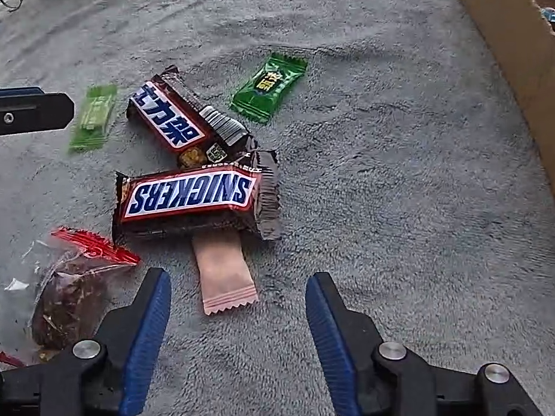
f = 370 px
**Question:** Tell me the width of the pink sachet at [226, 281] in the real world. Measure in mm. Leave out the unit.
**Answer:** 21

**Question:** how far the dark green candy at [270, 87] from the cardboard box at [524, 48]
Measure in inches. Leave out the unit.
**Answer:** 6

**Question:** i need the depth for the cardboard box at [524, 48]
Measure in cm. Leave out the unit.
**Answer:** 14

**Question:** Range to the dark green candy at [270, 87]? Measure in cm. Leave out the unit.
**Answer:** 19

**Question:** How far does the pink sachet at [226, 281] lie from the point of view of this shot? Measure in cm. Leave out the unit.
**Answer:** 15

